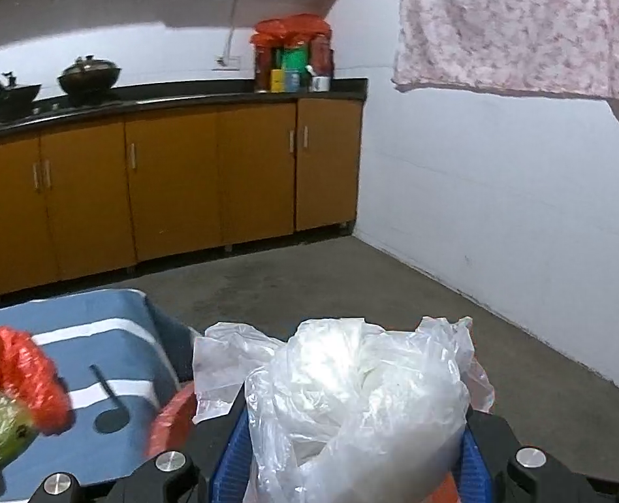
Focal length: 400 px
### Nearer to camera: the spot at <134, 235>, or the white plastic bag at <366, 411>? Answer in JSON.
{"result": "white plastic bag at <366, 411>"}

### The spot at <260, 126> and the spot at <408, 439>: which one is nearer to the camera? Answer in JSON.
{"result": "spot at <408, 439>"}

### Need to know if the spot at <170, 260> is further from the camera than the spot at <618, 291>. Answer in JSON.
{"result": true}

